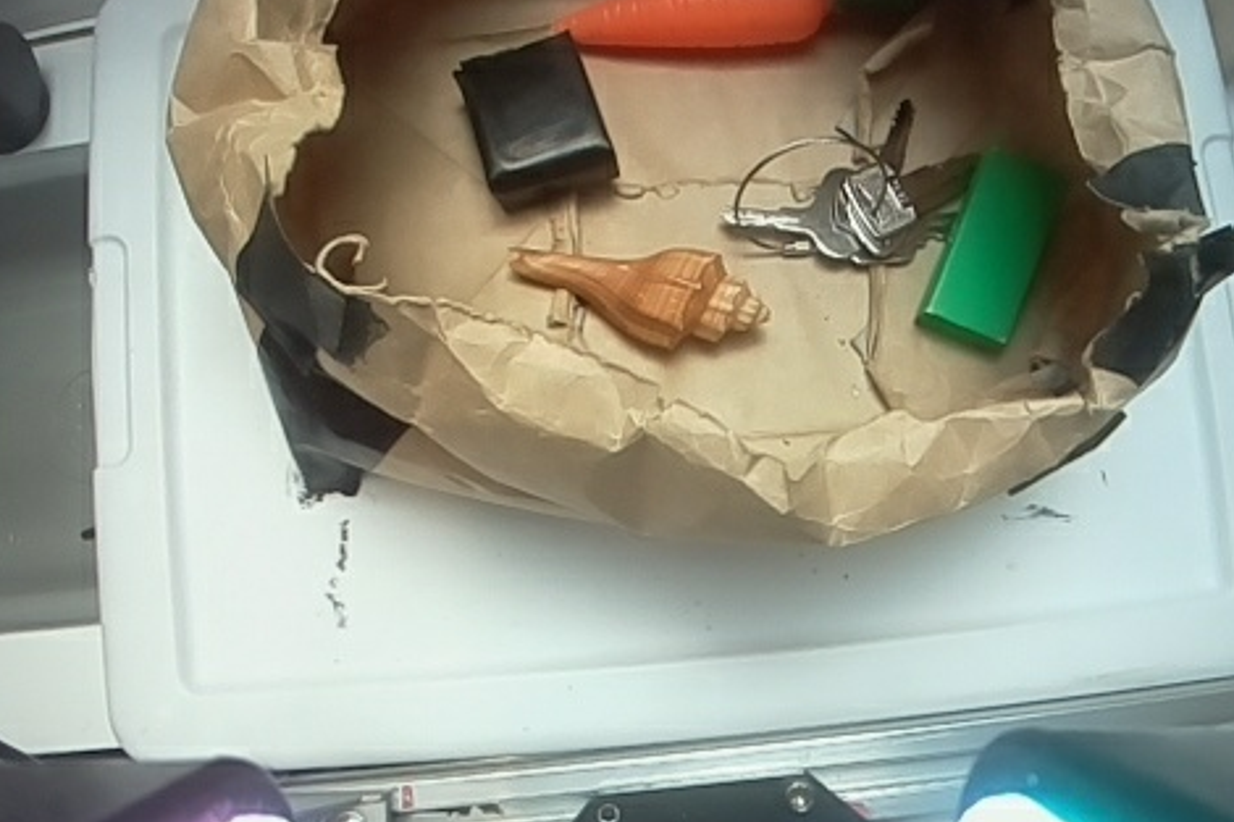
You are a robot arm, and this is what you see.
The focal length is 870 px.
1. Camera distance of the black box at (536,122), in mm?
278 mm
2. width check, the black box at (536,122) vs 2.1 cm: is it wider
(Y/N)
Y
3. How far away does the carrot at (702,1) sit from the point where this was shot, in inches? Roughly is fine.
11 in
